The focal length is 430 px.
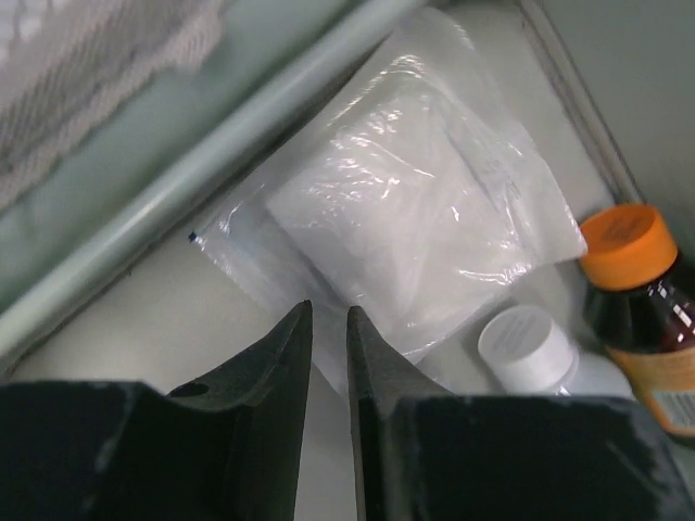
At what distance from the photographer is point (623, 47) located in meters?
0.118

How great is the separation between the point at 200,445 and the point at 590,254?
14.3 centimetres

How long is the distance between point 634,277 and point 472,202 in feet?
0.194

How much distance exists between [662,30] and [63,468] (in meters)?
0.145

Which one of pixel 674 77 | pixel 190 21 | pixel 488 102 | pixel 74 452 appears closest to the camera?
pixel 74 452

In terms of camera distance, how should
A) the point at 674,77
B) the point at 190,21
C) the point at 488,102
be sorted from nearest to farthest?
the point at 190,21
the point at 674,77
the point at 488,102

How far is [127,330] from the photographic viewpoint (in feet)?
0.490

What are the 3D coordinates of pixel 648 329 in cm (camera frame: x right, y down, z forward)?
(10.5, 2.3, 14.5)

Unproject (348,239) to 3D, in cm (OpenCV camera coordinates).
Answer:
(0.1, -0.8, 14.3)

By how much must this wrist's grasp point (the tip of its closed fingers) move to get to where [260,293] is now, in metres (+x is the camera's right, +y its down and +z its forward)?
(-0.025, -0.007, 0.003)

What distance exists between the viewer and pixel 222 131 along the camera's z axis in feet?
0.233

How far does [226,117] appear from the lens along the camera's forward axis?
0.072 metres

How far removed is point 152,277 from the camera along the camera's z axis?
0.146m

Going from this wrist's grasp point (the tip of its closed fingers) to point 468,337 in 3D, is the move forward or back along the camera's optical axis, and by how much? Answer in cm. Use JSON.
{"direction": "forward", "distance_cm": 2.2}

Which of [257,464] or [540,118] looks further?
[540,118]

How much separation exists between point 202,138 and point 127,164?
0.50 inches

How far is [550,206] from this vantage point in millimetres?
147

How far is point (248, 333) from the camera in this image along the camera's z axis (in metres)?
0.157

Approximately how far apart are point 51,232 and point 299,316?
0.070 m

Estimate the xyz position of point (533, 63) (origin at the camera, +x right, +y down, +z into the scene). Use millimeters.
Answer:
(64, -68, 144)

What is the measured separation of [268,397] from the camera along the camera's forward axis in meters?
0.070

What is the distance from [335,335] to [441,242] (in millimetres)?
52

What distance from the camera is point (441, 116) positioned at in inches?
5.52

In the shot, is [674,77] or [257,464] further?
[674,77]

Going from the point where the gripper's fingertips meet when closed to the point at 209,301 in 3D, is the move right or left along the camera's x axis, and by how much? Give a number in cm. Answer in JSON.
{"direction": "left", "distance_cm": 4.3}

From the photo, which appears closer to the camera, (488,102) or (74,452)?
(74,452)

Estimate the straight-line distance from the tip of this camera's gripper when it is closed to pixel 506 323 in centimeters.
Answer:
6.6
